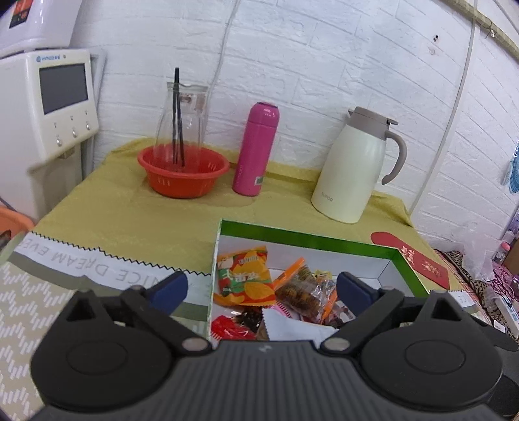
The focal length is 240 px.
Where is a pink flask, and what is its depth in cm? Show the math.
Location: (263, 116)
Edge pixels: (241, 145), (270, 153)
Size in the image = sqrt((270 - 241)^2 + (153 - 145)^2) = 30 px
Actual size ≈ 6.1 cm
Depth = focal length * actual size / size in the image = 240 * 6.1 / 30 = 48.8 cm
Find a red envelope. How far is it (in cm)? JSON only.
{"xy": [426, 266], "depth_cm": 46.4}
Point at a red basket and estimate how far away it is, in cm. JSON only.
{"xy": [168, 183], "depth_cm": 40.2}
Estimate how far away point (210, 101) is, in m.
0.496
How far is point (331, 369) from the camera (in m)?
0.049
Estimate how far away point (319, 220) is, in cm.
52.4
